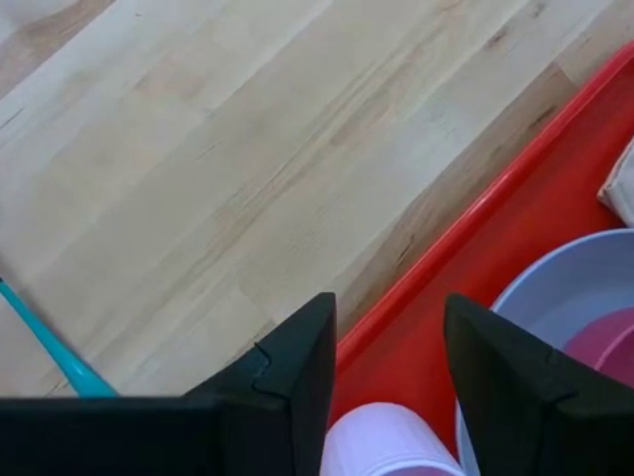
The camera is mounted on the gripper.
pixel <353, 152> or pixel <513, 405> nearer camera: pixel <513, 405>
pixel <186, 277> z-depth: 29cm
pixel <392, 206> depth estimate: 30cm
direct distance pixel <513, 405>–pixel <267, 73>: 27cm
pixel <513, 222> camera distance: 30cm
camera-to-pixel <267, 73> distance: 29cm
lens-to-pixel <245, 27> distance: 28cm
